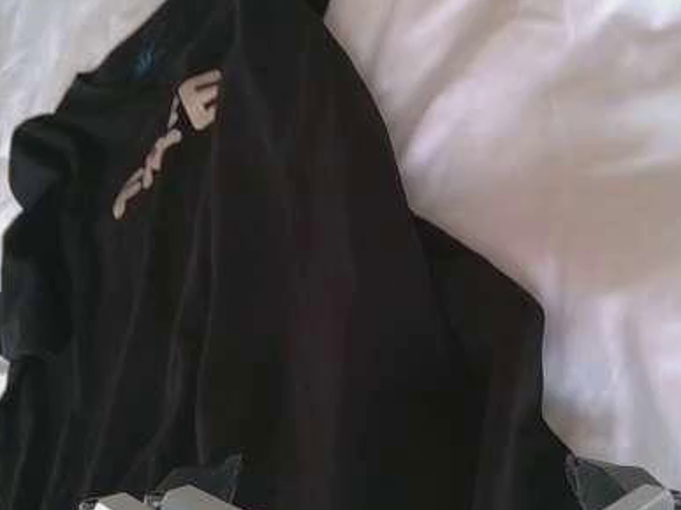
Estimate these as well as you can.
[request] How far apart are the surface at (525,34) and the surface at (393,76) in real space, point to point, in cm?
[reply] 8.9 cm
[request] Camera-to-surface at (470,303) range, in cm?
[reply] 31.4 cm
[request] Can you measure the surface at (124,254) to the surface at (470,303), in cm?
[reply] 33.0 cm
